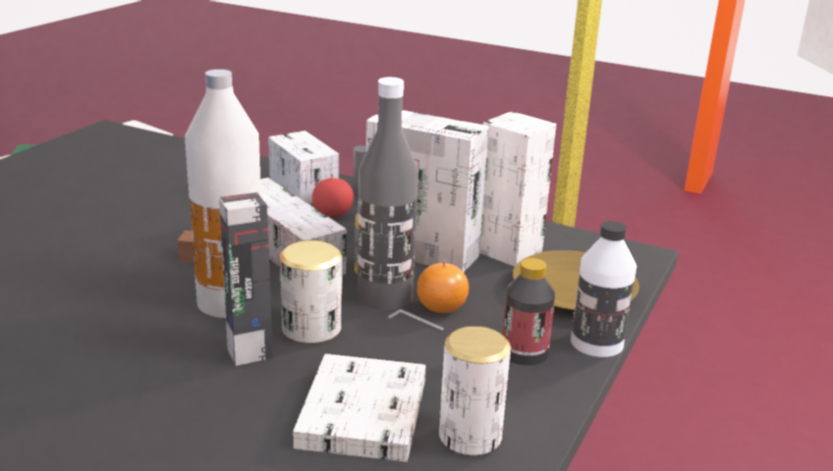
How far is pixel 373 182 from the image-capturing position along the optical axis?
1.148m

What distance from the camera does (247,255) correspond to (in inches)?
40.86

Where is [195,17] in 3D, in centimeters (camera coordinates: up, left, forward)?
(152.6, 153.9, 644.6)

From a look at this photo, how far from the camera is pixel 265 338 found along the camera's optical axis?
3.589 feet

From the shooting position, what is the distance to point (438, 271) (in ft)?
3.930

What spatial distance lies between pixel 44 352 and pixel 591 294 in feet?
2.161

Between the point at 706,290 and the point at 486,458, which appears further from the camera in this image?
the point at 706,290

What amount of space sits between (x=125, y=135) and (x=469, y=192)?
0.824 meters

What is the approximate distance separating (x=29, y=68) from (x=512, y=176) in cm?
458.3

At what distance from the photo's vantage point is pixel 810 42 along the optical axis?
594.6 cm

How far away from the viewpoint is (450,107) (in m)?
4.823

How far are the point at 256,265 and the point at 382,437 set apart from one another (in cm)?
24.9

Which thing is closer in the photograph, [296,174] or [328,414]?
[328,414]

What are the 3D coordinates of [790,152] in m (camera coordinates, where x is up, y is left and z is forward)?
(0.395, -1.779, 4.396)

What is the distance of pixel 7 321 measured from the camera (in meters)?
1.162

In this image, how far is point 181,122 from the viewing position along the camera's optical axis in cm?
445.2

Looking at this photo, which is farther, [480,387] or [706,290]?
[706,290]

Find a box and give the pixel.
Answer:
[301, 163]
